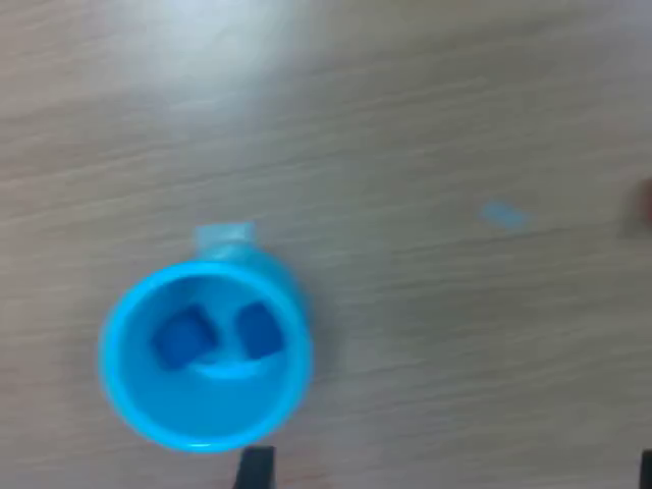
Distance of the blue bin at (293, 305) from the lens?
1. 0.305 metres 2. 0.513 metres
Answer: 1
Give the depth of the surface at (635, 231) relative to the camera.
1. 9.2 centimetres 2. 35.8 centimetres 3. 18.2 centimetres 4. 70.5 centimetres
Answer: 2
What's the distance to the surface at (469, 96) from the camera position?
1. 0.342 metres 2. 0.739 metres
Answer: 1
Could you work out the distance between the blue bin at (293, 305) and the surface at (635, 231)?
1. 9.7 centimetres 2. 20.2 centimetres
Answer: 2
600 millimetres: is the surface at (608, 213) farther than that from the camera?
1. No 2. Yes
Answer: 1
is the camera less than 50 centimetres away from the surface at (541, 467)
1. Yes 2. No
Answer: 1
